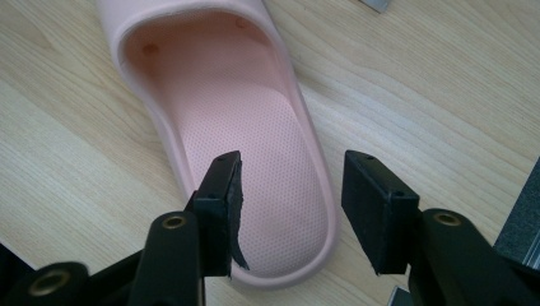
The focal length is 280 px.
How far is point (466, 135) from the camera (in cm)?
19.8
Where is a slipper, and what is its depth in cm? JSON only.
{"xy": [201, 60], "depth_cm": 18.4}
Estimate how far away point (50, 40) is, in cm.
20.5
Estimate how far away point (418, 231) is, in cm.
7.0
